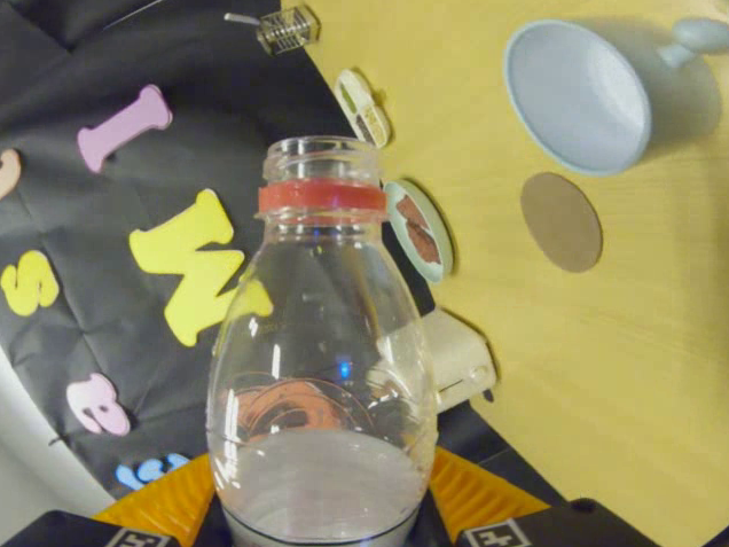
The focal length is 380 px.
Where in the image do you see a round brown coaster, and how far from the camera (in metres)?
(562, 220), 0.283 metres

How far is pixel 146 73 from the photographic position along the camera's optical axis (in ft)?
2.376

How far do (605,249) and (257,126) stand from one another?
2.515 feet

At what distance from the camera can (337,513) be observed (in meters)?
0.070

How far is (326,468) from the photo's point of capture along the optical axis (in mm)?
72

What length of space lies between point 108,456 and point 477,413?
1212 millimetres

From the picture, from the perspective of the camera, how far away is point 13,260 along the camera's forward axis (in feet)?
2.586

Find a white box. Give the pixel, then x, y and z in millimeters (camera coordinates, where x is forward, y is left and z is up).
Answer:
(460, 358), at (554, -150, -147)

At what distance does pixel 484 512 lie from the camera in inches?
3.02

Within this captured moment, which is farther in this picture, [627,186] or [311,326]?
[627,186]

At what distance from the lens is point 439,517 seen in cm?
7.7

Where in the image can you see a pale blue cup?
[586,94]

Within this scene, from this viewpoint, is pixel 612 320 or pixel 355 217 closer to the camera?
pixel 355 217

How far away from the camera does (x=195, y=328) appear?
0.854 meters

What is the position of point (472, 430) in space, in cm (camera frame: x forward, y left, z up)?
(94.1, -31.8, -49.5)

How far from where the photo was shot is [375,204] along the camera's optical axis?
0.283ft

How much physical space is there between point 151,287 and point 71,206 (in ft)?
1.202

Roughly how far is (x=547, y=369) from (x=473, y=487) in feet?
1.270

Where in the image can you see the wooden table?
[673, 382]

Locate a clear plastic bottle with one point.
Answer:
(320,372)

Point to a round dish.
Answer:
[420, 229]

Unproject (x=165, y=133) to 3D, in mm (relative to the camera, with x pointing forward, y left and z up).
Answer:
(761, 467, 400)

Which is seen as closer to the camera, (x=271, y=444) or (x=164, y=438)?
(x=271, y=444)
